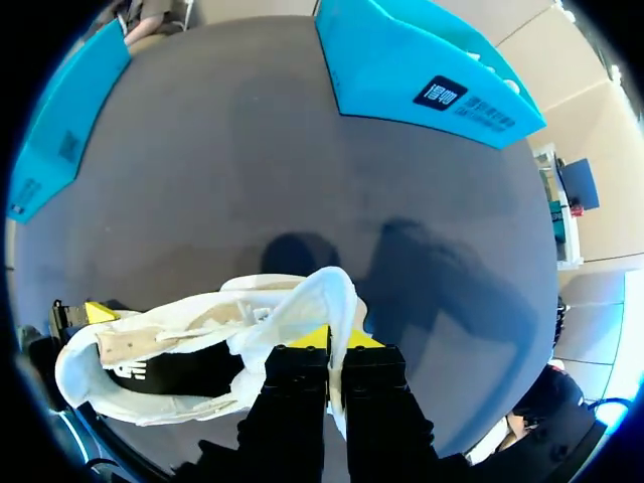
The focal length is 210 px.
Looking at this photo, what's the depth of the spot at [406, 186]? Answer: around 9 inches
Depth of the spot at [238, 124] from the viewer? Answer: around 7 inches
How far does the camera sit from the spot at [482, 337]? Answer: around 10 inches
Find the depth of the spot at [461, 347]. Answer: around 9 inches
Which one is farther, camera-wise: the spot at [487, 272] or the spot at [366, 269]? Answer: the spot at [487, 272]
Find the distance between the spot at [392, 304] and the camera. Answer: around 8 inches
How far is the spot at [461, 347] away from the spot at [482, 337]? Answer: around 2 inches
In three-dimensional space, how far apart are the spot at [392, 304] and the spot at [487, 272]? Answer: around 7 inches
